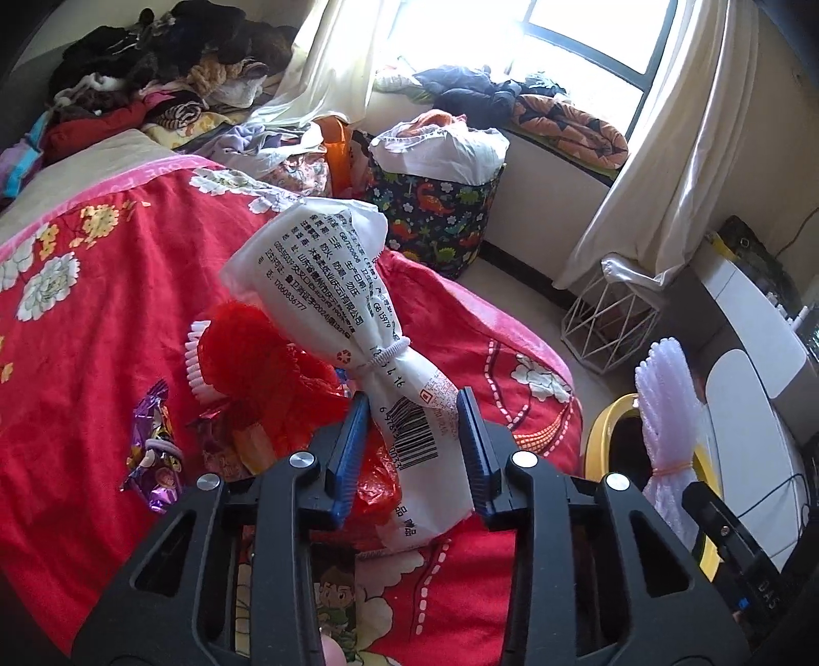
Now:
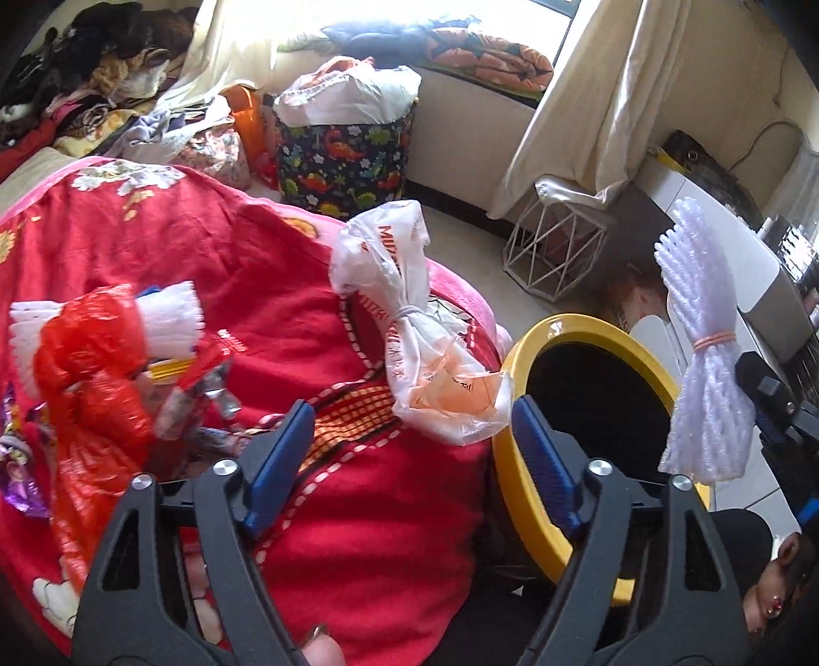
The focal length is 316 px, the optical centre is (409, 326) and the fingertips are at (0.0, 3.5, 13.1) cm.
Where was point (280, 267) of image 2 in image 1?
[439, 327]
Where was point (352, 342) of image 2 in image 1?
[496, 400]
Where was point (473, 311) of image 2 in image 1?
[569, 382]
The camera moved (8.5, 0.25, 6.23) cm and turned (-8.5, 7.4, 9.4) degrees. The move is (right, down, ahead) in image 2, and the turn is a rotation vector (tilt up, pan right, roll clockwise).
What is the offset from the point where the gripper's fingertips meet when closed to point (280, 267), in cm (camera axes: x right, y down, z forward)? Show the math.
Same point in image 1: (439, 327)
Lens distortion: too large to triangulate
Depth by eye ~ 22.2 cm
Right of the camera ~ -9.7 cm
Down from the camera ~ -4.5 cm
From the fingertips = (right, down, depth) - fingertips = (-9.7, -4.5, 22.2) - (0.0, 3.5, 13.1) = (-9.7, -8.0, 9.1) cm
Between the fingers? no
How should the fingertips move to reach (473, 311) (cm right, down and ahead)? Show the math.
Same point in image 1: (569, 382)
Lens distortion: too large to triangulate
Depth by eye ~ 29.8 cm
Right of the camera = (x - centre x) * depth / focal length = (473 - 409) * 29.8 / 316 = 6.0 cm
Down from the camera = (y - centre y) * depth / focal length = (311 - 326) * 29.8 / 316 = -1.4 cm
From the fingertips = (right, down, depth) - fingertips = (6.0, -1.4, 29.8) - (0.0, 3.5, 13.1) = (6.0, -4.9, 16.7) cm
Between the fingers? no
